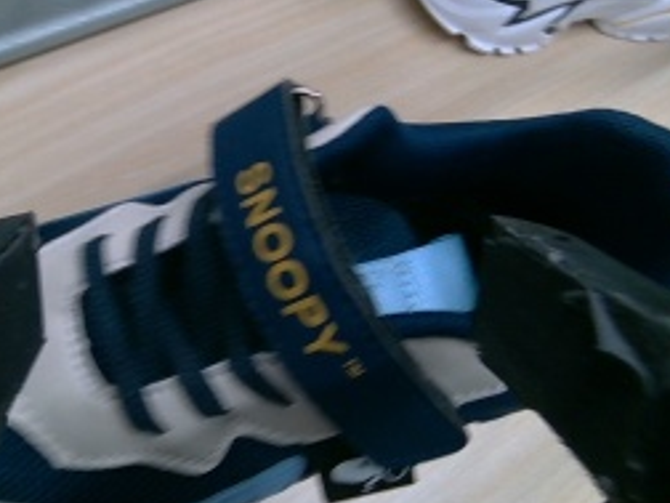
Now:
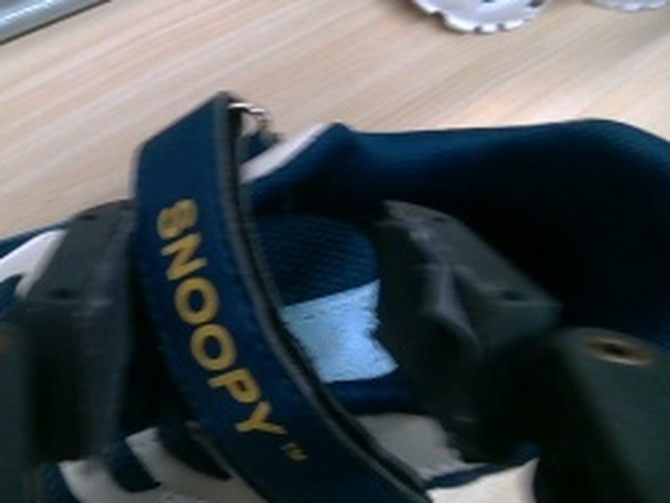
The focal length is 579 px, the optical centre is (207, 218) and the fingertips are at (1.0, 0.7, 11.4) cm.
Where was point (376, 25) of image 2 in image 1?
[404, 43]
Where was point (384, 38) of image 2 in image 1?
[410, 56]
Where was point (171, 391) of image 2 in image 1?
[240, 320]
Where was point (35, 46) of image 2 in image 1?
[99, 48]
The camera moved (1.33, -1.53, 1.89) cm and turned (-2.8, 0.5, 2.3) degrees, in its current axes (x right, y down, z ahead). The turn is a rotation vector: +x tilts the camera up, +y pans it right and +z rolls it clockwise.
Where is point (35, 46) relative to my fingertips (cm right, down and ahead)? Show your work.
In image 1: (99, 48)
Lens distortion: small
With the camera's turn undone = (99, 48) rotated by (2.8, -0.5, -2.3) degrees = (85, 21)
Disparity in x = 85 - 35 = 50 px
Pixels from centre = 85 - 207 = -122 px
Depth = (focal length * move right - pixels from centre * move ahead) / disparity = (579 * 1.33 - (-122) * 1.89) / 50 = (770.07 - (-230.58)) / 50 = 1000.65 / 50 = 20.0 cm
Right of the camera = (x - centre x) * depth / focal length = (35 - 207) * 20.0 / 579 = -5.9 cm
Down from the camera = (y - centre y) * depth / focal length = (46 - 218) * 20.0 / 579 = -5.9 cm
From the fingertips = (right, down, depth) - fingertips = (-5.9, -5.9, 20.0) - (1.0, 0.7, 11.4) = (-6.9, -6.6, 8.6) cm
Between the fingers? no
